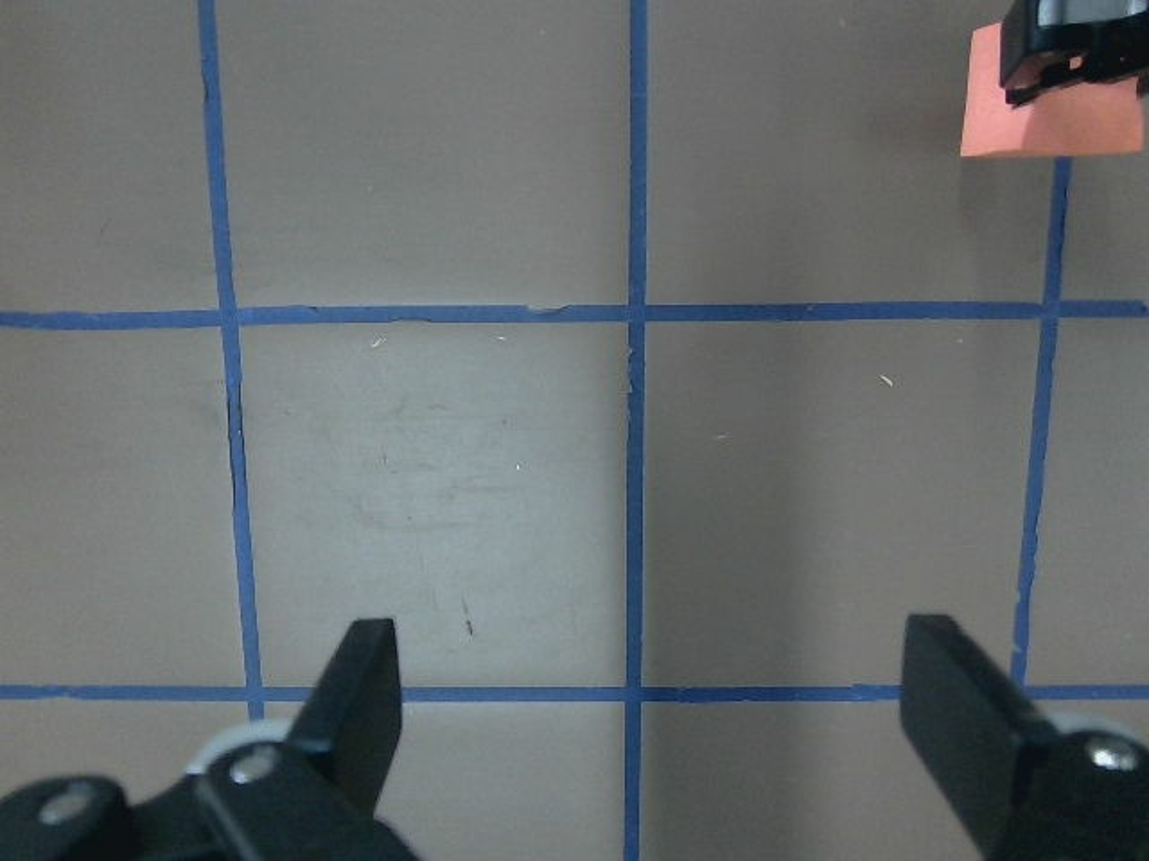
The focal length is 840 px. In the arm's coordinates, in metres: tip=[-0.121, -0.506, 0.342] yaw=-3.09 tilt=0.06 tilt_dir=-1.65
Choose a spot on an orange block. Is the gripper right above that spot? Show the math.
Orange block: at (1087, 117)
Going straight down, the gripper lands at: (617, 411)
Offset right in the picture ≈ 0.221 m
Offset up in the picture ≈ 0.147 m
Picture right, in the arm's axes = (cos(yaw), sin(yaw)) = (cos(-3.09), sin(-3.09)) = (-0.999, -0.052)
Picture up, in the arm's axes = (-sin(yaw), cos(yaw)) = (0.052, -0.999)
Move = offset right * picture right + offset up * picture up = 0.221 * (-0.999, -0.052) + 0.147 * (0.052, -0.999) = (-0.213, -0.158) m
Target = tip + move = (-0.121, -0.506) + (-0.213, -0.158) = (-0.334, -0.664) m
Length of the move = sqrt((-0.213)^2 + (-0.158)^2) = 0.265 m
Lined up (within 0.02 m)? 0.265 >= 0.02, so no
